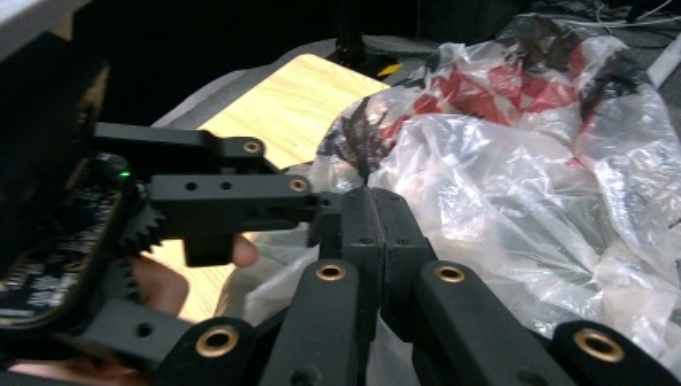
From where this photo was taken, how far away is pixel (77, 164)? Roughly 101 mm
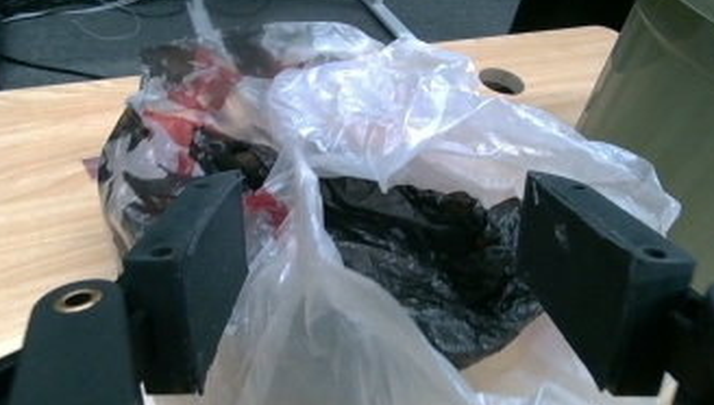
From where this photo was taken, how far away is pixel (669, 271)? Roughly 69 mm
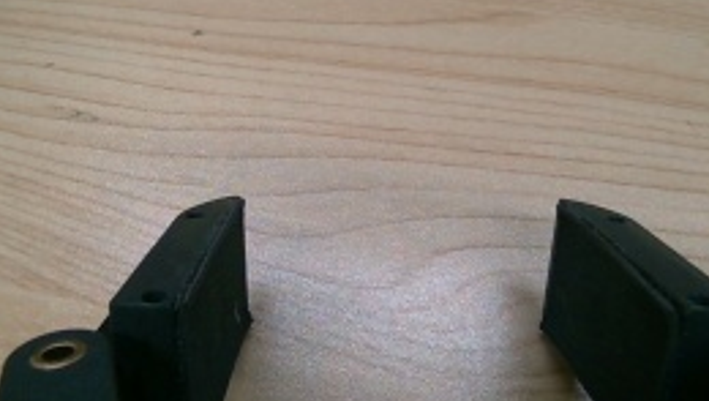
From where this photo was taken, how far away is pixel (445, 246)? Roughly 118 mm
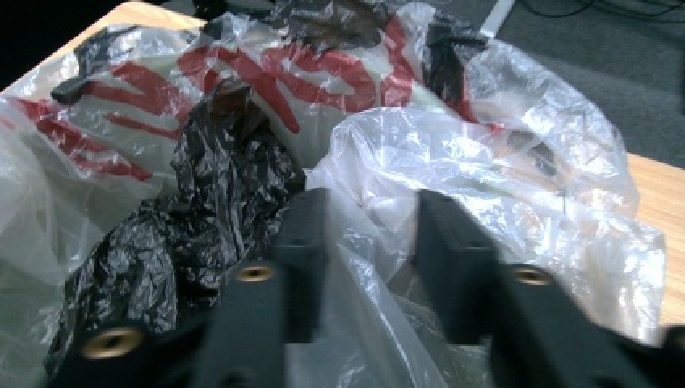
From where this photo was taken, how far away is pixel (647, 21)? Roughly 1402 mm
